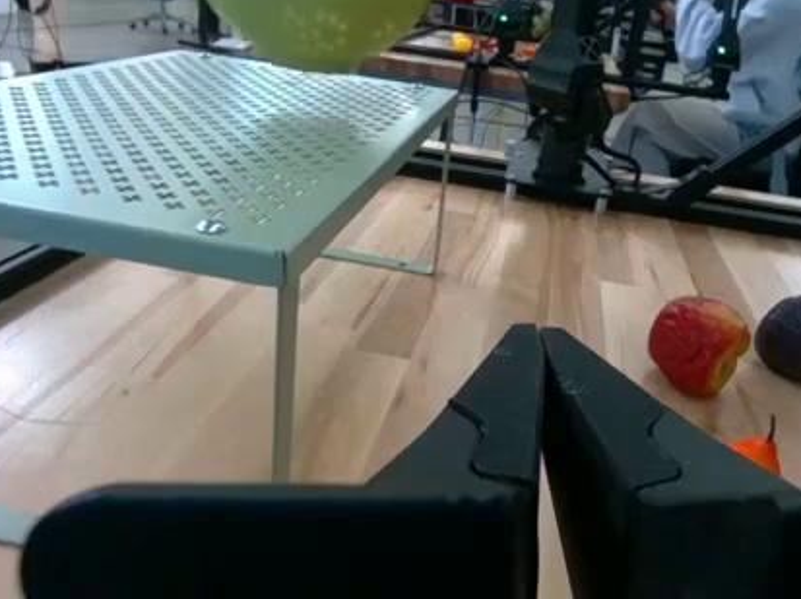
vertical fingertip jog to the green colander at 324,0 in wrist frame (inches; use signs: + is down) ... -2.7
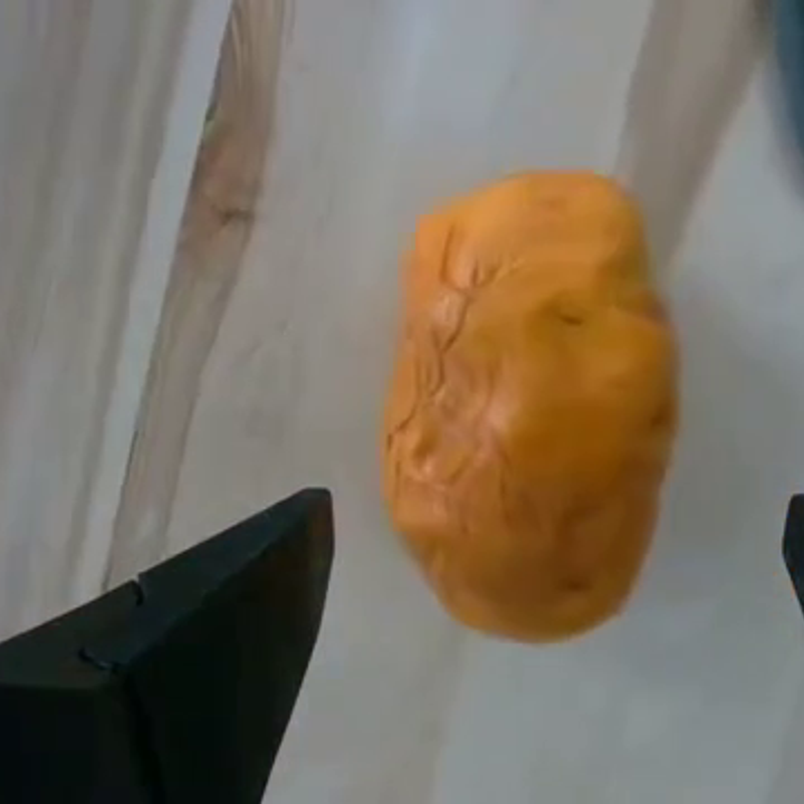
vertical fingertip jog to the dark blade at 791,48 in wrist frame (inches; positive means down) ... -3.1
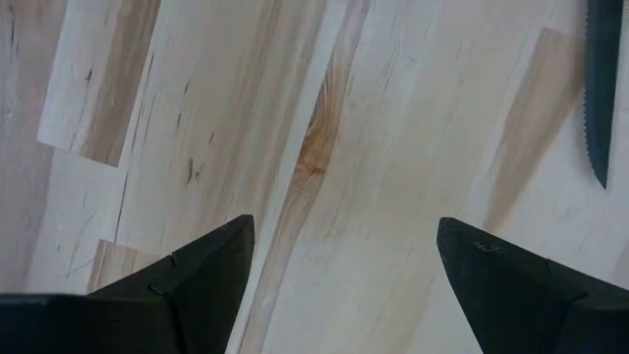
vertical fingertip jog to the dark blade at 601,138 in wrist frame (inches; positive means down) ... -0.8
